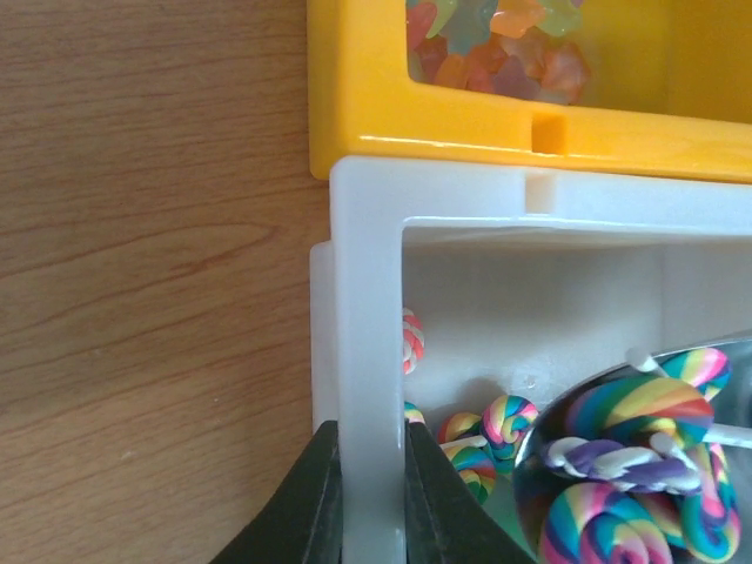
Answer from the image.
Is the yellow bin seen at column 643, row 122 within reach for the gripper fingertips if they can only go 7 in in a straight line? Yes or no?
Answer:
yes
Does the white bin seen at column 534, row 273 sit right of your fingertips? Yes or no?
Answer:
yes
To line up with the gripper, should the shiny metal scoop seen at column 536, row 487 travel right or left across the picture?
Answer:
left
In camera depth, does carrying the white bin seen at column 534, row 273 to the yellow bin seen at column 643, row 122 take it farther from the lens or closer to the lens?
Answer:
closer
